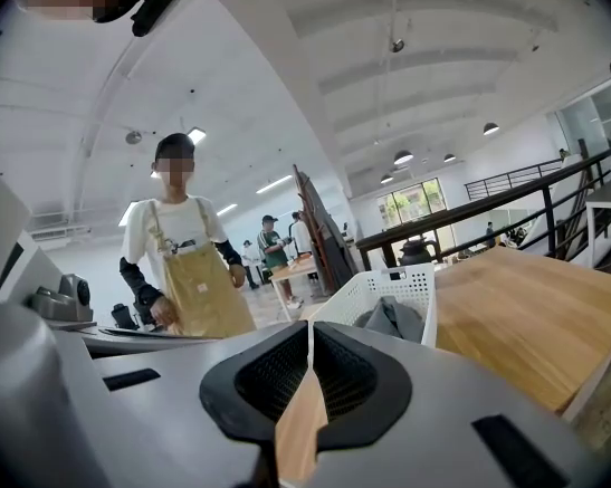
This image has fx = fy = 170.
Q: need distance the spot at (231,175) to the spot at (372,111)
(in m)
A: Roughly 4.131 m in a straight line.
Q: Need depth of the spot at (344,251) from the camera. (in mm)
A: 1309 mm, roughly.
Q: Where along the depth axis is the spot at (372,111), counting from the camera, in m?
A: The camera is 3.224 m from the spot at (372,111).
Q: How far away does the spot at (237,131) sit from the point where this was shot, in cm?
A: The spot at (237,131) sits about 284.3 cm away.
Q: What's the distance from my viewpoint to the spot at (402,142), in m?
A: 4.707 m from the camera.
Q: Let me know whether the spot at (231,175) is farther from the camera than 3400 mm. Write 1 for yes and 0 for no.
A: 1
